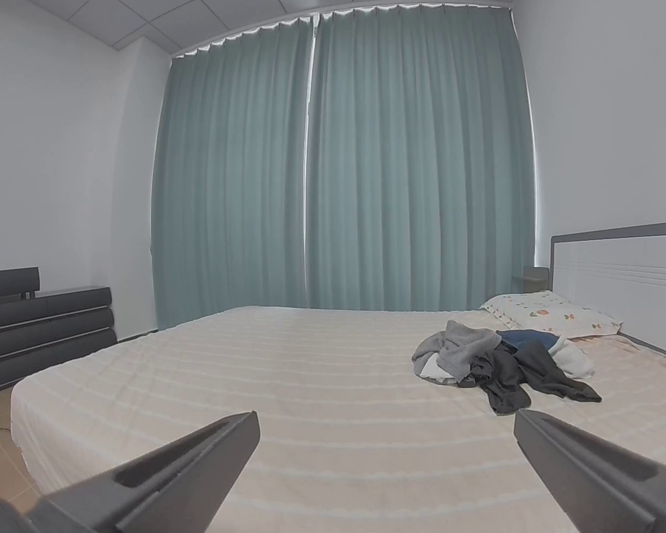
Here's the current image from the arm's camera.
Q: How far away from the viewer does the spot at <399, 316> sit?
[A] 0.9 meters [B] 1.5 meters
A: [B]
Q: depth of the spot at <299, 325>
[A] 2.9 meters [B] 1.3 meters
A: [B]
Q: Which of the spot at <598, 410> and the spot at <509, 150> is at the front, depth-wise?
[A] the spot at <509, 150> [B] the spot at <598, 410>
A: [B]
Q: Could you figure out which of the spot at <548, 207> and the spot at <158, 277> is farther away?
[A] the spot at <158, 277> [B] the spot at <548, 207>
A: [A]
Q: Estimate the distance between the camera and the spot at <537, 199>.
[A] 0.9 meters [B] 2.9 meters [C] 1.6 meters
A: [C]
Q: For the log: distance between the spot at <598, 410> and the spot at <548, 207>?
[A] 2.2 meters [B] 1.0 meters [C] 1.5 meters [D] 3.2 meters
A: [C]
